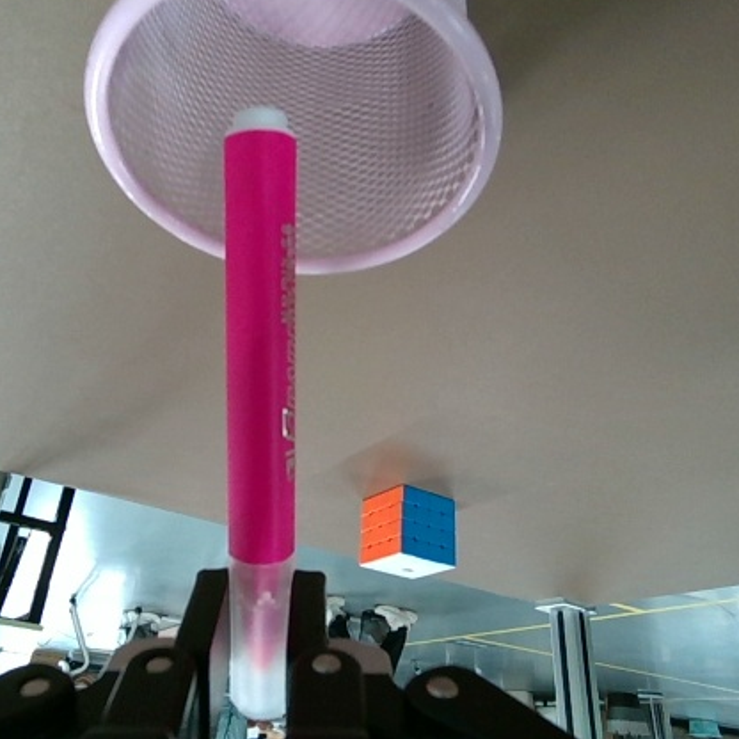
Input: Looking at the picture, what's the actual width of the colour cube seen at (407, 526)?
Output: 8.1 centimeters
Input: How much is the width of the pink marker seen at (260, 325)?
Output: 1.4 centimeters
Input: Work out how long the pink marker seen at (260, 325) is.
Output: 12.6 centimeters
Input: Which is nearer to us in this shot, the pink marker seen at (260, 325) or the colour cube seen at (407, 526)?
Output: the pink marker
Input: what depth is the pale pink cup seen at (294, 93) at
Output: 21.1 centimeters
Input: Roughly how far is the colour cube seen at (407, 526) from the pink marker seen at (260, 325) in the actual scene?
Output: 45.9 centimeters
